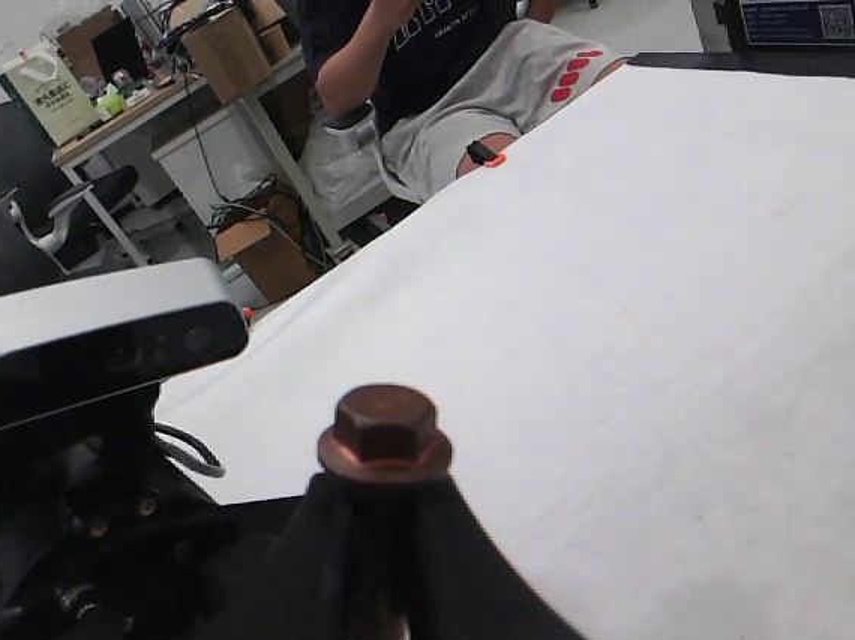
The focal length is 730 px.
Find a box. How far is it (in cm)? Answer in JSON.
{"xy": [227, 53], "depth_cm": 202.2}
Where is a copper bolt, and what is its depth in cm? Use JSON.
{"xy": [383, 441], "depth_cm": 10.0}
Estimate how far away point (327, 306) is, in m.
0.630
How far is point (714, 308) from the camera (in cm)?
40.3
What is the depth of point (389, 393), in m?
0.107
